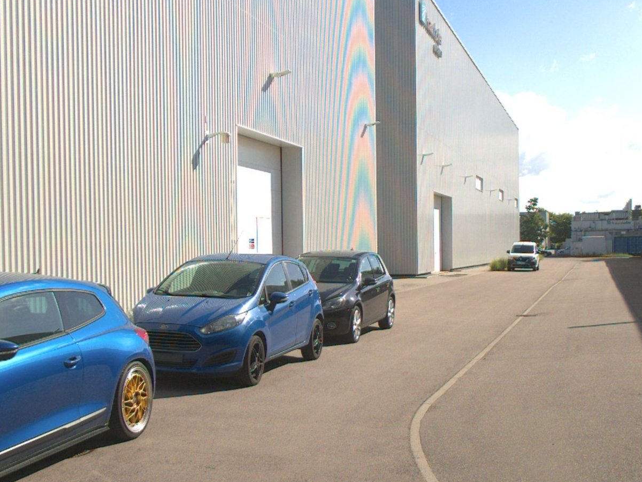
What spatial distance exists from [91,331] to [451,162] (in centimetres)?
4866

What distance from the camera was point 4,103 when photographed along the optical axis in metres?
13.0

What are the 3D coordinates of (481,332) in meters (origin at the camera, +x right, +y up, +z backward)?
(3.09, -1.67, -16.66)

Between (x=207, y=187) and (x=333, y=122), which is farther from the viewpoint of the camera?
(x=333, y=122)

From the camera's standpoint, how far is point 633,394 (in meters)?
8.55

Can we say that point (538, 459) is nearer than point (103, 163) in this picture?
Yes

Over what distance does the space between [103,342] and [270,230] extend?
18.9m

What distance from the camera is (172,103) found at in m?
18.3

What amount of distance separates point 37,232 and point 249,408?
6.64m

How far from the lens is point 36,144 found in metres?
13.8

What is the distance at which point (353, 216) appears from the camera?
3200 cm

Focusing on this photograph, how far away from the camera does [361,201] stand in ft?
109

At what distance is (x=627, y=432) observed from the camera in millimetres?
7009

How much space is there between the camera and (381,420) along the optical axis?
8.07m

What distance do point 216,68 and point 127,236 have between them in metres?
5.71

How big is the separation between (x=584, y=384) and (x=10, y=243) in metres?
8.57

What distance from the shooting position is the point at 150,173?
1730 cm

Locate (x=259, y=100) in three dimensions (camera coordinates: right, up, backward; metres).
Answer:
(-1.63, 3.55, -23.08)

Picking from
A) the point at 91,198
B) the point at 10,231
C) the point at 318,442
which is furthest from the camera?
the point at 91,198

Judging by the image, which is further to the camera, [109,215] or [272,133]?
[272,133]

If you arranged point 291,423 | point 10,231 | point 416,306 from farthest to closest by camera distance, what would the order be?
1. point 416,306
2. point 10,231
3. point 291,423

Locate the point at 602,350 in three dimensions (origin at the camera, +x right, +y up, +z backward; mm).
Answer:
(4147, -1534, -12747)

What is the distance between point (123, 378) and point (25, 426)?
1.30 m
